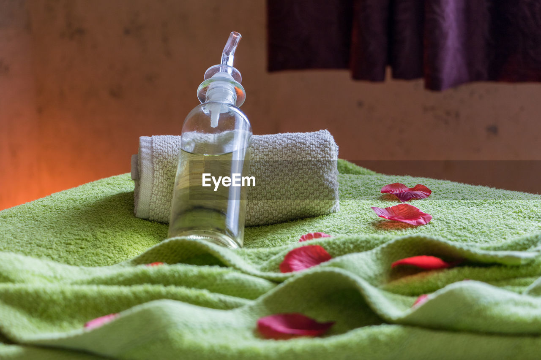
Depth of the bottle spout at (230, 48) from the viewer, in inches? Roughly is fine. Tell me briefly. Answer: 29 inches.
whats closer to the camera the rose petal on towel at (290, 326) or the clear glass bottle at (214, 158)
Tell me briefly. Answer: The rose petal on towel is closer.
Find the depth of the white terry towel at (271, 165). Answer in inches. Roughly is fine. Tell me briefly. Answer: The depth is 29 inches.
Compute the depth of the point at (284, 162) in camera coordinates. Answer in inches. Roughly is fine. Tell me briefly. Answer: 29 inches from the camera.
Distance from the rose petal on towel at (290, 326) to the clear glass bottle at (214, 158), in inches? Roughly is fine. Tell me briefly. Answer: I'd say 10 inches.
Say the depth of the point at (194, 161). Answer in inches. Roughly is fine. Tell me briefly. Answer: Close to 28 inches.
